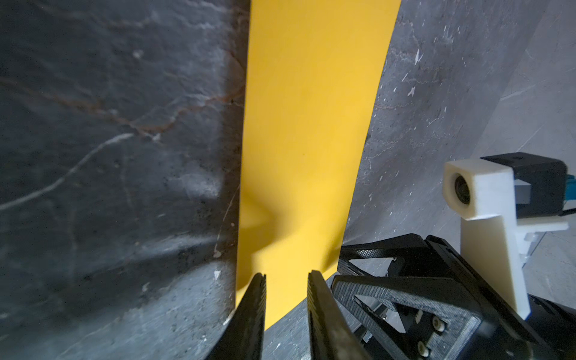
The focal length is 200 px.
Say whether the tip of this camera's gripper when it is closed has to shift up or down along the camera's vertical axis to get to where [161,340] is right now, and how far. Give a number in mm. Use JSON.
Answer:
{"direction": "down", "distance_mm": 23}

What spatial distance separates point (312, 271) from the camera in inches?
3.57

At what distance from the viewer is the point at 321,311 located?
0.225 ft

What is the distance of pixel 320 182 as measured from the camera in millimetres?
125

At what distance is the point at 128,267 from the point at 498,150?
0.737 metres

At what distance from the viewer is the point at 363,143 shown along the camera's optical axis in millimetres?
142

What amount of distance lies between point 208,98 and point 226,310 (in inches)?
4.26

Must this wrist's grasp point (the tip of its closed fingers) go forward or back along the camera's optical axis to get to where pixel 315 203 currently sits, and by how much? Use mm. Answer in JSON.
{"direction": "forward", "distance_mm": 35}

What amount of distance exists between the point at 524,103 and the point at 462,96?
409mm

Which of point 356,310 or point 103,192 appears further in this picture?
point 356,310

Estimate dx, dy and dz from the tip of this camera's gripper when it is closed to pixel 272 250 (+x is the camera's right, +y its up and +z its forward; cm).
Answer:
(-0.8, 0.8, 2.4)

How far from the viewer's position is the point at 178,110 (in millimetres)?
64

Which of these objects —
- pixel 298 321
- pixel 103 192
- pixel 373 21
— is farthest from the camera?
pixel 298 321

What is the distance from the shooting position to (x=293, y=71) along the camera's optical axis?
3.31 inches

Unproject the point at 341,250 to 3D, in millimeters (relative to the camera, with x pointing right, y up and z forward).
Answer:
(47, -64, 173)

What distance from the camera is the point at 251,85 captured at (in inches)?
2.98

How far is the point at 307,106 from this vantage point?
0.314ft

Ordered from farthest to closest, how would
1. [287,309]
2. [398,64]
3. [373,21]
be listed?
[287,309], [398,64], [373,21]

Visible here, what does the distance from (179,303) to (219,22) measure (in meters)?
0.108

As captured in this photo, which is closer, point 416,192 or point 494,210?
point 494,210

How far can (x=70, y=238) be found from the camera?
0.059 metres

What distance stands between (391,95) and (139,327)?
0.610 ft

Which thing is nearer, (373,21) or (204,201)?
(204,201)

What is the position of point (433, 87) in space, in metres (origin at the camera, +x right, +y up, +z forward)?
(0.137, 0.073, 0.188)

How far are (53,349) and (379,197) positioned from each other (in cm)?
22.1

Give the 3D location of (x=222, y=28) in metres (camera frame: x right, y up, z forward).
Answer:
(-0.020, 0.042, 0.063)

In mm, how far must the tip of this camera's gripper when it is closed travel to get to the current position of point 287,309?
82
